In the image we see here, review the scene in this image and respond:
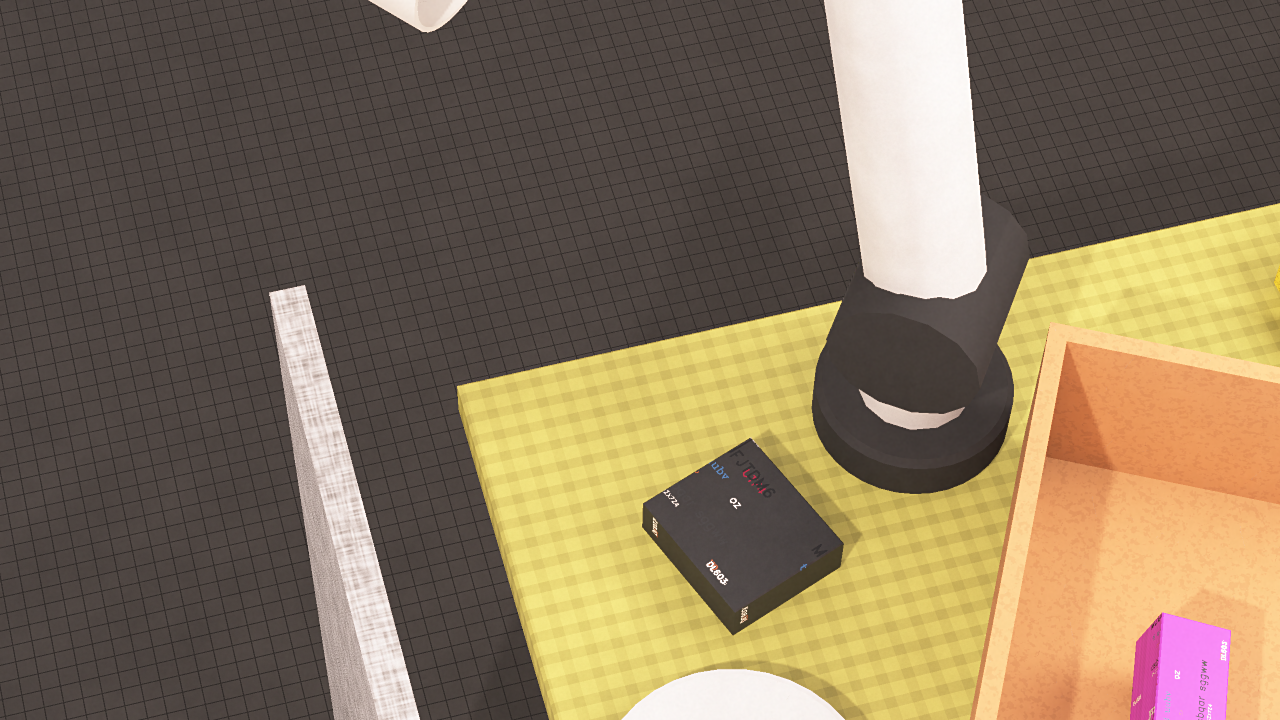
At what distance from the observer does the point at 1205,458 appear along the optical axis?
1.668 m

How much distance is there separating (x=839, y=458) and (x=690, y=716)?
188mm

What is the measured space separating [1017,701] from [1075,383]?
17.9cm

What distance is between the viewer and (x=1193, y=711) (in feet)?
5.074

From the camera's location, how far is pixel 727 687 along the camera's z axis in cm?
159.8

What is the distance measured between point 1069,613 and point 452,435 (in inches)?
43.11

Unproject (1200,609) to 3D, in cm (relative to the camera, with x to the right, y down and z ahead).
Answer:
(31.4, 14.0, 164.9)

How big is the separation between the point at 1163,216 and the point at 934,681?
1272mm

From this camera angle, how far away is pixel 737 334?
5.747 ft

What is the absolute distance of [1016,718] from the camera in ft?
5.277

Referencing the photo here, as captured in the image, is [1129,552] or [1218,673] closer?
[1218,673]

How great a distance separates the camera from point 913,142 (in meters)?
1.474

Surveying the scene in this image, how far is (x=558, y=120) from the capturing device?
2864 mm

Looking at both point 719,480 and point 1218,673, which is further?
point 719,480

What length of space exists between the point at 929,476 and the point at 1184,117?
1.297 m

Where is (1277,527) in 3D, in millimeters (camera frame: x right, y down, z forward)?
(363, 95, 1679)

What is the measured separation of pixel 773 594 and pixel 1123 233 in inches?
49.39

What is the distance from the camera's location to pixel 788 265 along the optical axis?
277.1 centimetres

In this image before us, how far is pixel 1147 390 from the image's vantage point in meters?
1.627

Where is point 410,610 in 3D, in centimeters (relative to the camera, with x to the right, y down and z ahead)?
(-19.9, 21.7, 255.7)
